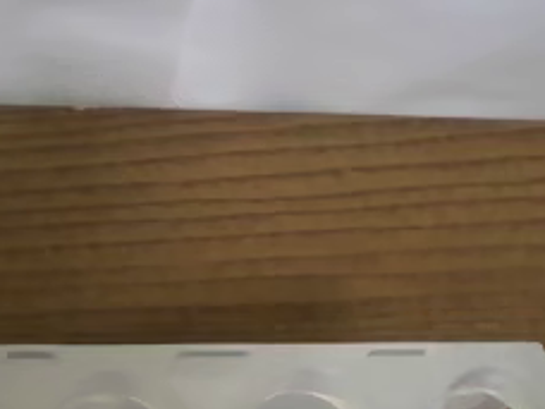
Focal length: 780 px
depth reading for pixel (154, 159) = 26.2 cm
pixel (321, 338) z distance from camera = 23.9 cm
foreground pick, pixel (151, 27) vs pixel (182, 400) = Pixel (182, 400)
